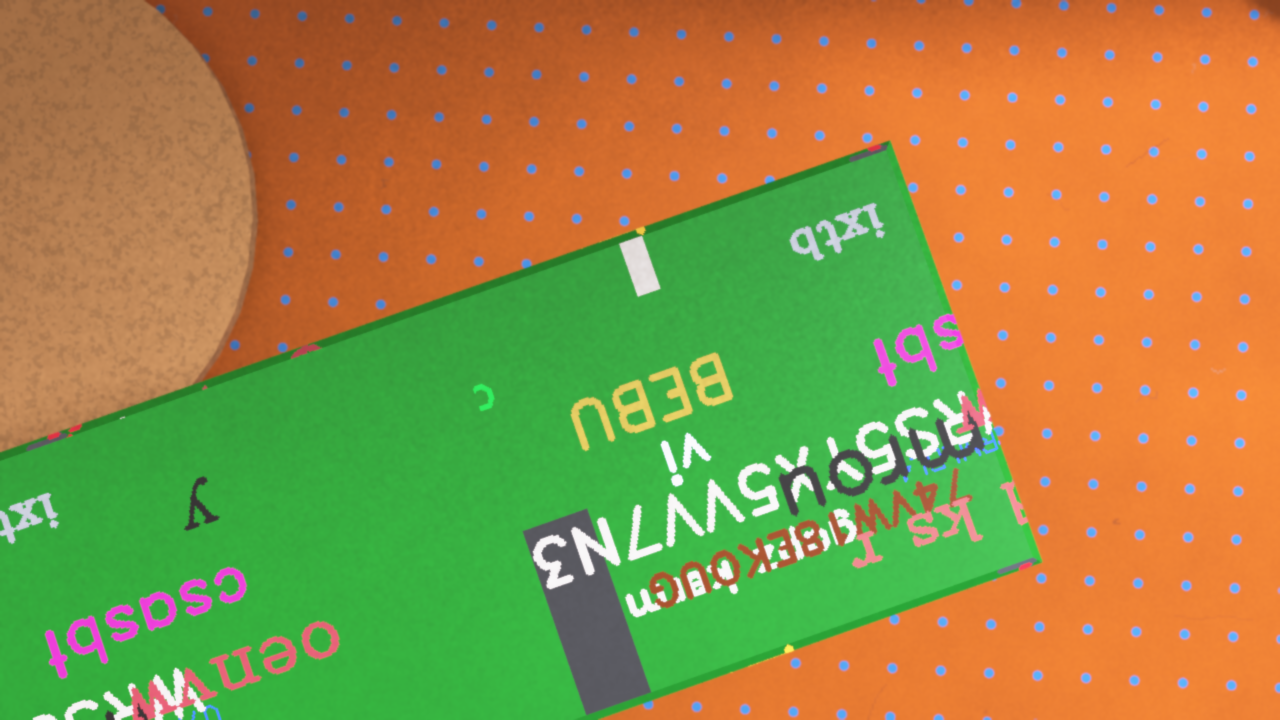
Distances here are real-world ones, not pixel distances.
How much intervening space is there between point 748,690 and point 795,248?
0.173m

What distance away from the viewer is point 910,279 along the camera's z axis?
135 mm

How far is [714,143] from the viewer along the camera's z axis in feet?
0.977

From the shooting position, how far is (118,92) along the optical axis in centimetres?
29.5

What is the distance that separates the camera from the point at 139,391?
29.2 centimetres

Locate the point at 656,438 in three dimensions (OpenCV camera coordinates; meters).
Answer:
(0.001, 0.007, 0.134)

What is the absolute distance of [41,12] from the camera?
0.970 feet

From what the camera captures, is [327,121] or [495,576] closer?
[495,576]

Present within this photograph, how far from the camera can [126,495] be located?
135 millimetres

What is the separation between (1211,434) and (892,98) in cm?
8.5

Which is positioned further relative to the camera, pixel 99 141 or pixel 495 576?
pixel 99 141

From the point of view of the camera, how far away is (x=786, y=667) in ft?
0.964

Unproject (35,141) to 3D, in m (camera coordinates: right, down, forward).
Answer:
(-0.111, -0.040, 0.295)

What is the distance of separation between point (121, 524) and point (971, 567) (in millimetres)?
71

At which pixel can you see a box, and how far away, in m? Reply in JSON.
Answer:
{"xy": [528, 485], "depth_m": 0.134}

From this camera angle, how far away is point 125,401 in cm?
29.2

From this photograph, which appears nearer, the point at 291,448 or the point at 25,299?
the point at 291,448

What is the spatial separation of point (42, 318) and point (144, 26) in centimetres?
5.7
